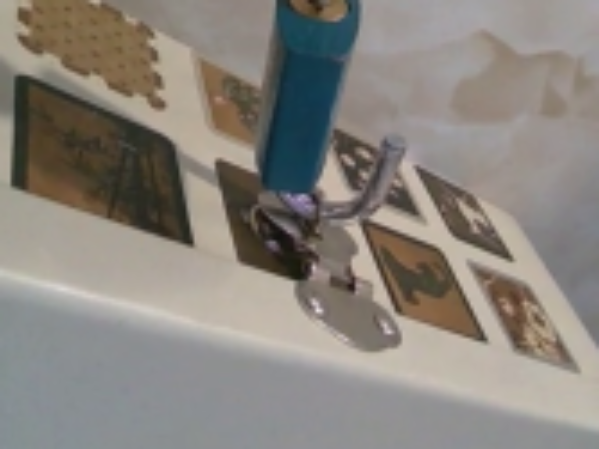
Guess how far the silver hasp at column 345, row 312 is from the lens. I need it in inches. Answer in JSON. {"result_in": 4.6}
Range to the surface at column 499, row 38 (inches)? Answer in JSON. {"result_in": 7.0}
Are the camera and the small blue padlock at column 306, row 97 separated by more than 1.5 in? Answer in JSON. {"result": true}
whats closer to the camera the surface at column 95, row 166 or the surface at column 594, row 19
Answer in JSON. {"result": "surface at column 95, row 166"}
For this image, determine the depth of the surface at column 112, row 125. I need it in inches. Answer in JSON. {"result_in": 4.7}
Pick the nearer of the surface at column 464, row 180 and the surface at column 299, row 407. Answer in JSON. {"result": "surface at column 299, row 407"}
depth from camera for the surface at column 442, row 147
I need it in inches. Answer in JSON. {"result_in": 8.0}
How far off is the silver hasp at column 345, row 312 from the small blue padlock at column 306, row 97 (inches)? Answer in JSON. {"result_in": 1.5}
